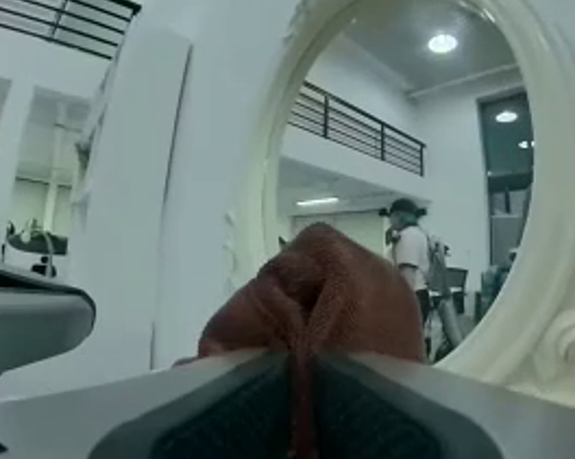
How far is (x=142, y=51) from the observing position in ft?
3.546

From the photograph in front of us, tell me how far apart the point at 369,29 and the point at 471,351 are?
50.9 centimetres

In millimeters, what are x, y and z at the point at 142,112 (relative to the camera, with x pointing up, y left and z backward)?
(413, 528, -1083)

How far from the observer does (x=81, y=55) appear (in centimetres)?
272.7

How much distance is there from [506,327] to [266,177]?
18.25 inches

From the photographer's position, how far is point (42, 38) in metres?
2.619

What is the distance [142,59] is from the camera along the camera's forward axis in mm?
1082

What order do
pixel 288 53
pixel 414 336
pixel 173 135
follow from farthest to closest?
1. pixel 173 135
2. pixel 288 53
3. pixel 414 336

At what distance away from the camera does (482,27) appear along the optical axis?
32.9 centimetres

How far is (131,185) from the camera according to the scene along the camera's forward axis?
105.6 centimetres

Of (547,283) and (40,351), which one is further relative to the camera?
(547,283)

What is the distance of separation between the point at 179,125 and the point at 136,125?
0.156 m

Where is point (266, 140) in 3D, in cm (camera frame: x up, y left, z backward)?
(17.4, 4.1, -62.6)

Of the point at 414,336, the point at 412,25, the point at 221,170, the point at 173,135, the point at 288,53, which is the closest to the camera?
the point at 414,336

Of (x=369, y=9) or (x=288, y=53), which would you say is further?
(x=288, y=53)

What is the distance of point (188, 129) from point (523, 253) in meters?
1.025

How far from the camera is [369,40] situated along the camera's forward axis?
49.7 centimetres

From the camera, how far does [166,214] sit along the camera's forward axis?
3.568 feet

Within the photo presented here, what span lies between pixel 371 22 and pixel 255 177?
0.356m

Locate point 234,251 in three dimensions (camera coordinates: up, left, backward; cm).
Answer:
(-4.4, 10.5, -65.0)

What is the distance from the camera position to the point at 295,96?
0.620 m

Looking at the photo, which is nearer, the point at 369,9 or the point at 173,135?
the point at 369,9

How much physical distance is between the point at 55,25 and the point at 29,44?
1.347 feet
